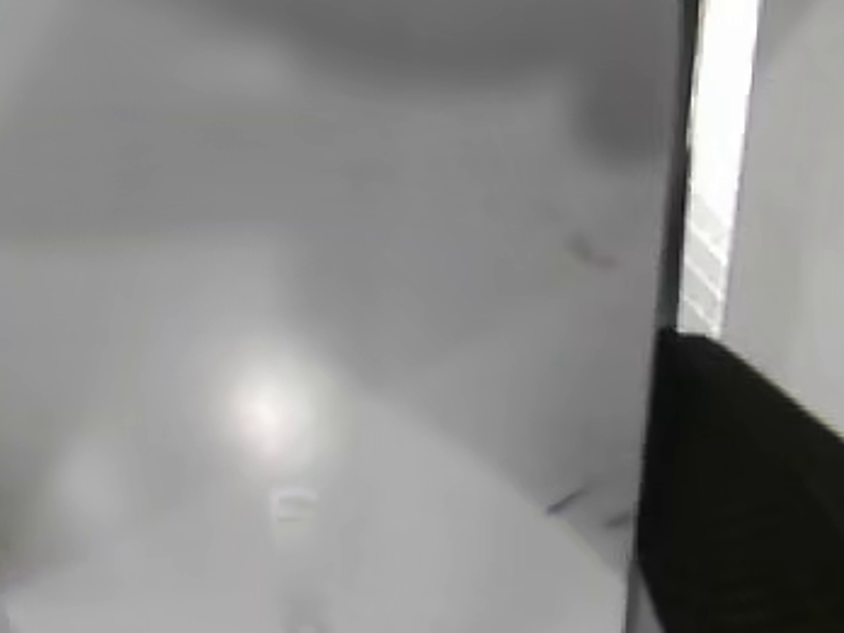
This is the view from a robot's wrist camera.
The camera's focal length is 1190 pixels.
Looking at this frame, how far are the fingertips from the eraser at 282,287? 3.5 cm.
